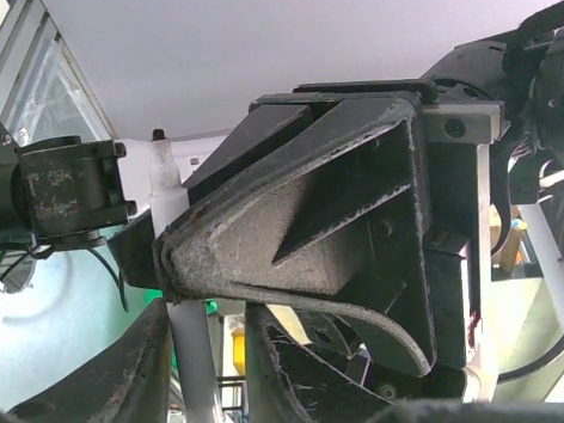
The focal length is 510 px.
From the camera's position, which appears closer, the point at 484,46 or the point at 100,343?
the point at 484,46

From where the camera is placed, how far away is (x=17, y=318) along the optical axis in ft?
1.536

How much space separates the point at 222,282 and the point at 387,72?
66.7 centimetres

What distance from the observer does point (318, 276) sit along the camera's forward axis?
0.151m

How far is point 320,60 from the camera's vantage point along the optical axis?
71.1 cm

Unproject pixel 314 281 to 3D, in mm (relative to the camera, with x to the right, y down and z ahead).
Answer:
(9, 20, 150)

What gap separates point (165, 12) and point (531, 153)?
0.527 metres

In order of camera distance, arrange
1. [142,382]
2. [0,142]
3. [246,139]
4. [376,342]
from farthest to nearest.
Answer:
[0,142]
[376,342]
[246,139]
[142,382]

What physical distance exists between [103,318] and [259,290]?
1.898 ft

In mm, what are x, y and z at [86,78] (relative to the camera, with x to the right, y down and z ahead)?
(-273, -186, 696)

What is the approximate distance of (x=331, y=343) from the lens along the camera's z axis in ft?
0.684

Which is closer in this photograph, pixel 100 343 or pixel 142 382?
pixel 142 382

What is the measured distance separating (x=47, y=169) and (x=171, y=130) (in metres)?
0.430

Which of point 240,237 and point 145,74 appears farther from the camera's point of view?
point 145,74

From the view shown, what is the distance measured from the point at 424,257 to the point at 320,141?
0.057m

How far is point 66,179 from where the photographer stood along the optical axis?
368 millimetres

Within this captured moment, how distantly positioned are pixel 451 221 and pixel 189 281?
9.5 cm

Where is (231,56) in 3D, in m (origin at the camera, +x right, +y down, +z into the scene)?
(-0.070, -0.206, 0.694)

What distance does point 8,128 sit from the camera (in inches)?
19.79

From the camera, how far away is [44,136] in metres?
0.569

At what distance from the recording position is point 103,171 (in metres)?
0.379

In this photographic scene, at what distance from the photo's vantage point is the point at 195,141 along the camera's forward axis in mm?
723

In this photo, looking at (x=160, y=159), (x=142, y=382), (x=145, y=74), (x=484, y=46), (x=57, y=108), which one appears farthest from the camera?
(x=145, y=74)
